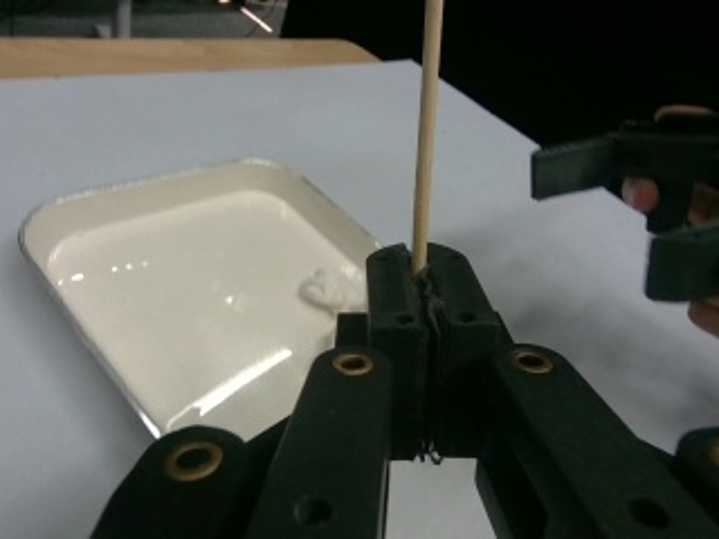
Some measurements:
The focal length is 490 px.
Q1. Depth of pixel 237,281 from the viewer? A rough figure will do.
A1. 0.24 metres

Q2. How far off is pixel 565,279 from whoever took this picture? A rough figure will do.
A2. 0.35 metres

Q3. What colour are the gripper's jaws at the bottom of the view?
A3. The gripper's jaws are black, with a slightly greenish tint.

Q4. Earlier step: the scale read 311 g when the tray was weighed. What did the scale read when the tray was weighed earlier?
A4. The scale read 311 g.

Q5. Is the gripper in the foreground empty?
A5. No, it is holding a thin wooden stick.

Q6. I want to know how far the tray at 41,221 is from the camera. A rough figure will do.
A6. 0.21 metres

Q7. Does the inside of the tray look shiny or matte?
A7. It looks smooth and shiny, with bright light reflections on it.

